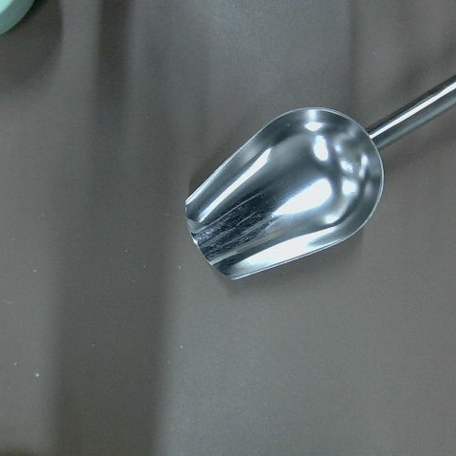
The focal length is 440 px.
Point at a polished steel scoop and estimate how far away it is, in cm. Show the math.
Pixel: (288, 196)
Edge pixels: (331, 109), (369, 218)
Span in pixels = √((369 - 331)² + (218 - 109)²) = 115 px
Real span ≈ 8.2 cm
Depth = focal length · real span / span in pixels = 440 · 8.2 / 115 = 31.4 cm
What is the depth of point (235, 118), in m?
0.346
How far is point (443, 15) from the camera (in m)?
0.343
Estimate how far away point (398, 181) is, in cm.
34.5
